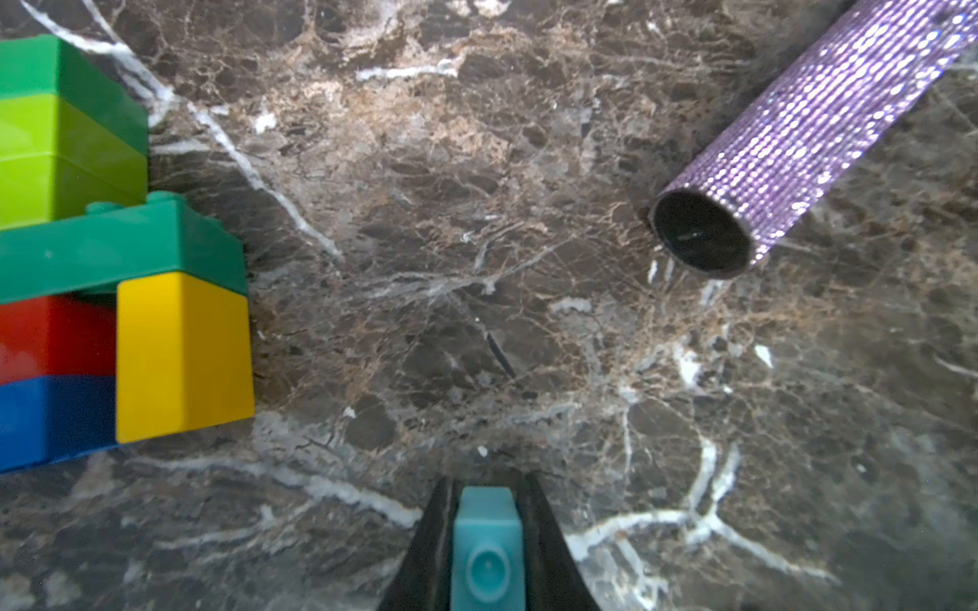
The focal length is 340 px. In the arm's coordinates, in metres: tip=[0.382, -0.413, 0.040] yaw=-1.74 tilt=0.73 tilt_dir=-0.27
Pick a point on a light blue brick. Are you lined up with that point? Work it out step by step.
Light blue brick: pixel (486, 551)
Spot straight below the gripper: (480, 490)
Error right in the picture ≈ -0.001 m
Error up in the picture ≈ -0.006 m
Picture right, in the arm's axes = (cos(yaw), sin(yaw)) = (cos(-1.74), sin(-1.74)) = (-0.168, -0.986)
Picture up, in the arm's axes = (-sin(yaw), cos(yaw)) = (0.986, -0.168)
Move = error right × picture right + error up × picture up = -0.001 × (-0.168, -0.986) + (-0.006) × (0.986, -0.168) = (-0.006, 0.002) m
Target = tip + move = (0.382, -0.413) + (-0.006, 0.002) = (0.376, -0.411) m
Length of the move = √((-0.006)² + 0.002²) = 0.006 m
Lined up (within 0.02 m)? 0.006 < 0.02, so yes
